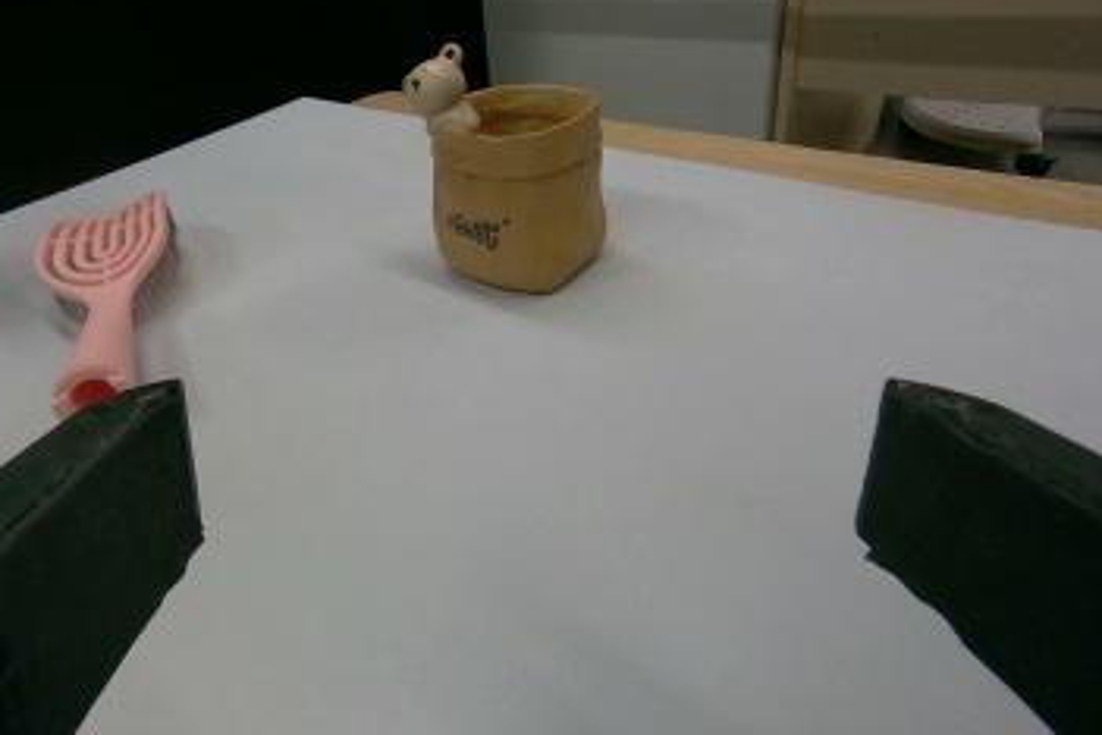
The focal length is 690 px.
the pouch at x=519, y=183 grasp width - 77 millimeters.
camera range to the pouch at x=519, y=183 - 289 millimeters.
